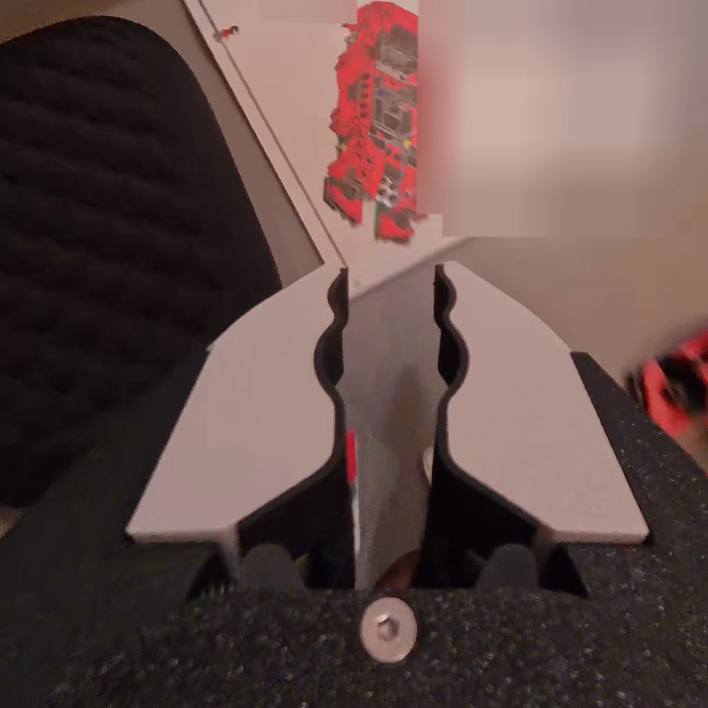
Which is the more distant of the point at (60, 282) and the point at (438, 506)?
the point at (60, 282)
If I'm looking through this camera, how far away is the point at (575, 512)?
approximately 0.065 metres
What distance separates the point at (39, 254) from the camera?
approximately 0.176 metres
Looking at this photo, what's the depth of the point at (170, 53)?
approximately 0.188 metres
From where the camera stands, is the point at (239, 561) or the point at (74, 80) closer?
the point at (239, 561)
